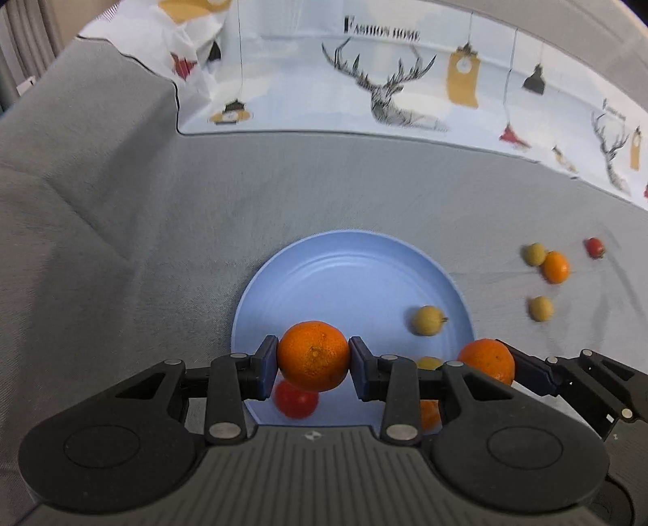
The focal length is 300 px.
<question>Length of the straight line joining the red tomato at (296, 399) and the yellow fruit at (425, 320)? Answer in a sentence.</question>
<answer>Measured in 3D, the distance from the red tomato at (296, 399) to the yellow fruit at (425, 320) is 122 mm.</answer>
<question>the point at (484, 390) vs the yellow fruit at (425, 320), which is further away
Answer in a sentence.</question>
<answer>Comparing how far the point at (484, 390) and the yellow fruit at (425, 320) are from the camera, the farther is the yellow fruit at (425, 320).</answer>
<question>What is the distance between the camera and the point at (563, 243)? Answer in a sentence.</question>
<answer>The point at (563, 243) has a depth from the camera of 315 mm.</answer>
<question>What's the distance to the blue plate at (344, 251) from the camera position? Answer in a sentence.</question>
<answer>By my estimate, the blue plate at (344, 251) is 267 mm from the camera.</answer>
